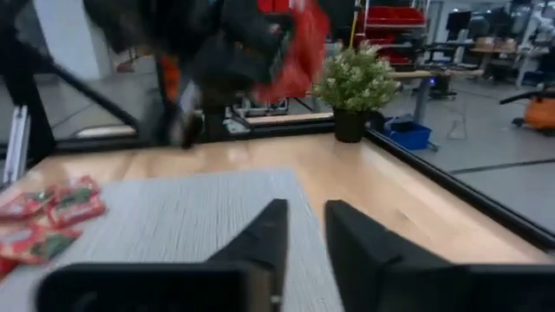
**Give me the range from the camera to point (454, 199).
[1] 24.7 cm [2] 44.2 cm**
[2] 44.2 cm

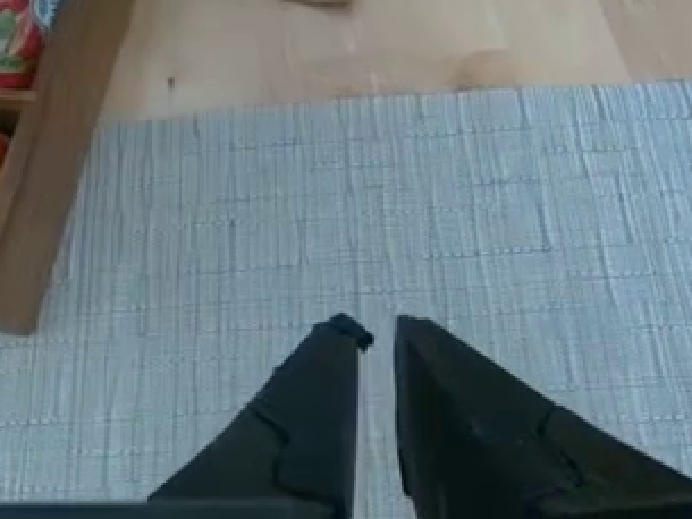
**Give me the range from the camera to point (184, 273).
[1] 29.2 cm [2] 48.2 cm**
[1] 29.2 cm

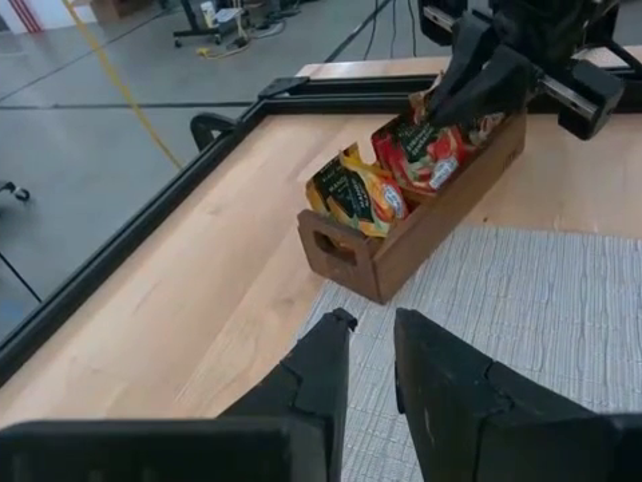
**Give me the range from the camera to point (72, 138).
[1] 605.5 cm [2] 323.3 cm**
[2] 323.3 cm

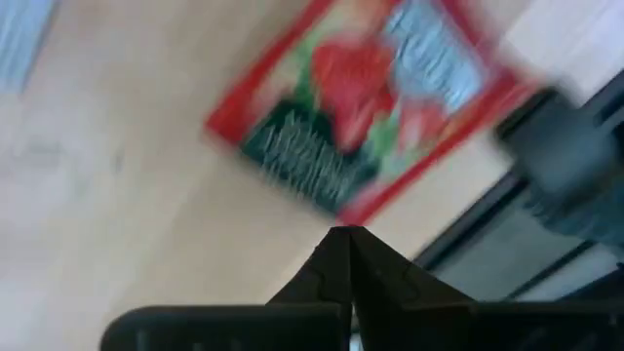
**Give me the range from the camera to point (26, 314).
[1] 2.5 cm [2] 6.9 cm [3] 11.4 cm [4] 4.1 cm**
[3] 11.4 cm

